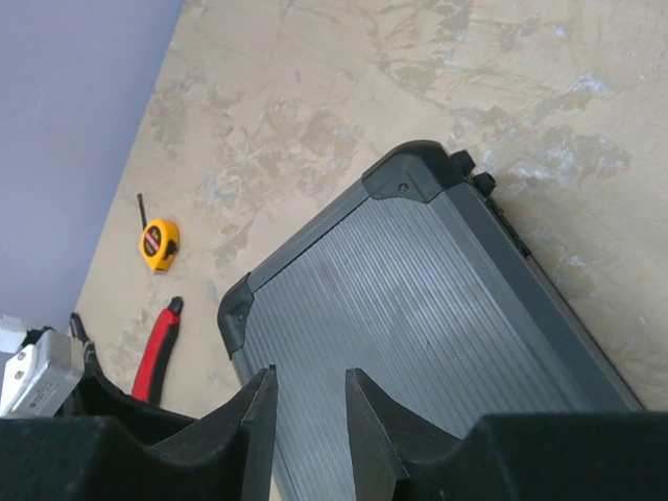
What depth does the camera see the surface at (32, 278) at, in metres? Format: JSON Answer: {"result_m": 0.659}
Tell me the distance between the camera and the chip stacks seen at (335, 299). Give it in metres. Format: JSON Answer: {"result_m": null}
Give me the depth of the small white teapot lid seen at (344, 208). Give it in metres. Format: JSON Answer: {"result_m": null}
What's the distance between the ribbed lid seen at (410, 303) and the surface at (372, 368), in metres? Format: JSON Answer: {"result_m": 0.046}
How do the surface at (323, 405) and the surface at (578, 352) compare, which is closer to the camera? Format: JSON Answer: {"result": "surface at (578, 352)"}
